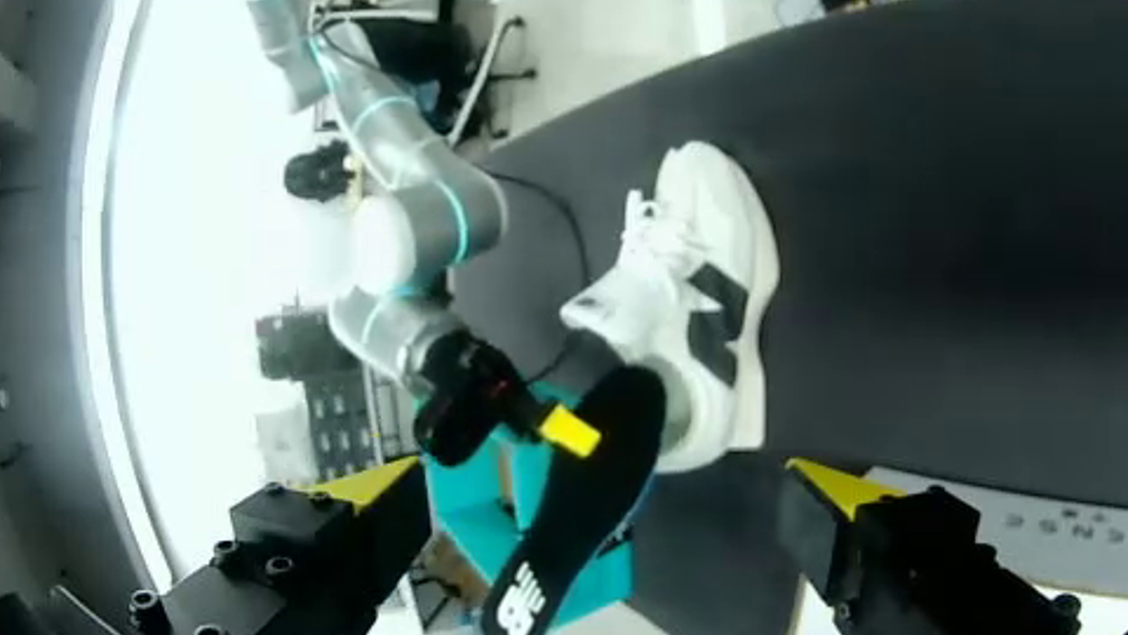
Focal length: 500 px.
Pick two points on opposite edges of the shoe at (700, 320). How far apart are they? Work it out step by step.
Actual size ≈ 23.4 cm
Endpoints: (627, 204), (765, 423)
Size in the image = √((765 − 627)² + (423 − 204)²) = 259 px
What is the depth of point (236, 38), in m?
2.325
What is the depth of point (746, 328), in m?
0.413
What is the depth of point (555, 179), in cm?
69.9
